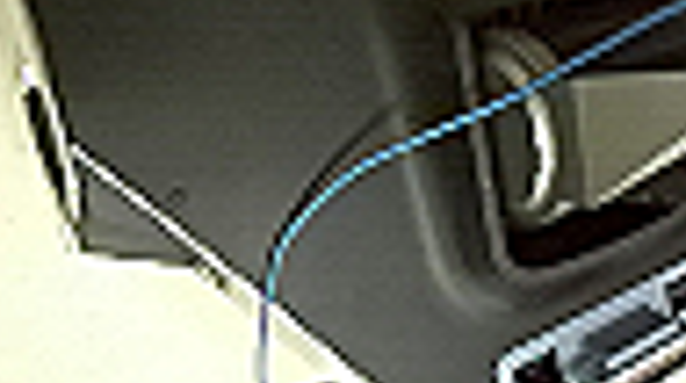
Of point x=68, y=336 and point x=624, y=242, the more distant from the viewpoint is point x=68, y=336.
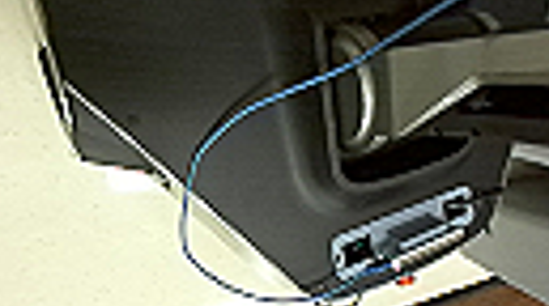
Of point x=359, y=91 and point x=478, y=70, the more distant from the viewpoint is point x=359, y=91.
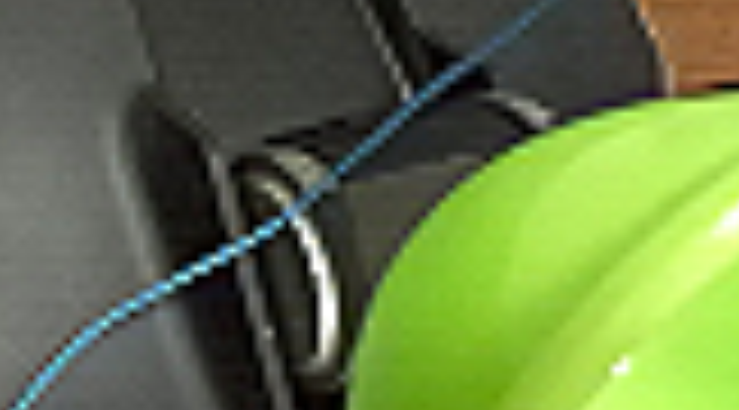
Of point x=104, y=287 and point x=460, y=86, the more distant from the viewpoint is point x=460, y=86.
